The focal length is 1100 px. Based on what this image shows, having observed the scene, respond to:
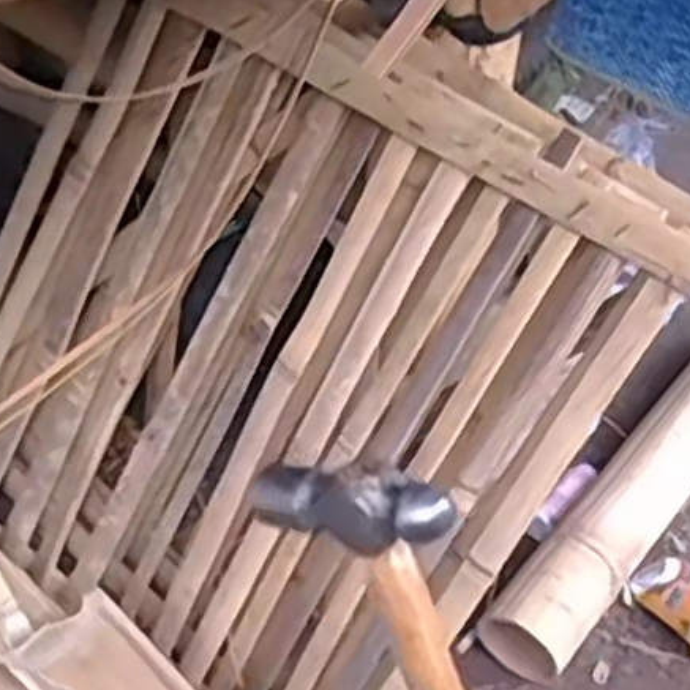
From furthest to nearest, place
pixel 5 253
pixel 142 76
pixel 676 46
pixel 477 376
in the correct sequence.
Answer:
pixel 5 253, pixel 142 76, pixel 477 376, pixel 676 46

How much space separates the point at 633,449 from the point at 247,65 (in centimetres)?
49.7

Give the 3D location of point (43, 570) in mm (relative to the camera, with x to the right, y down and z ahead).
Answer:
(-250, 188, 916)

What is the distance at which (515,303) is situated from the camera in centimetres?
72.6

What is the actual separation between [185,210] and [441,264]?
0.717 ft

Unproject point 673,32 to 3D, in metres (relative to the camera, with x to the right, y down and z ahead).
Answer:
(0.064, -0.061, 0.214)

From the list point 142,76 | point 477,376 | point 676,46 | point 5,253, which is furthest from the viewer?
point 5,253

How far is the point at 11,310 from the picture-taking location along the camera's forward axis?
0.944 metres

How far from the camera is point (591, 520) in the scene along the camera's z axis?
929 mm

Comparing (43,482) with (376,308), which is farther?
(43,482)

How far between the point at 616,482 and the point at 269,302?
372 mm

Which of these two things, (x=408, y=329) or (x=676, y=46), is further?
(x=408, y=329)

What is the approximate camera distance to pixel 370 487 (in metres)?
0.363

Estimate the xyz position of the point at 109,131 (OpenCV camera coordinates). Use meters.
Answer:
(-0.186, -0.169, 0.885)

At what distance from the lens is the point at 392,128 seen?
29.85 inches

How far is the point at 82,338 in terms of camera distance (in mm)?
898

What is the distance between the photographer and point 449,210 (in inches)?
29.10

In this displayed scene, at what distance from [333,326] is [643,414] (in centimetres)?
45.0

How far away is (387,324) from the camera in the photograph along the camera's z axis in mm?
770

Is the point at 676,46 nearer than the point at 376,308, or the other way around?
the point at 676,46

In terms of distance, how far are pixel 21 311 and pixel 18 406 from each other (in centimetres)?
8.0

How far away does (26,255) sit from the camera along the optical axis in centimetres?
94.4

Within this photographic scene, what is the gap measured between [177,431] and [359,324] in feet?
0.585
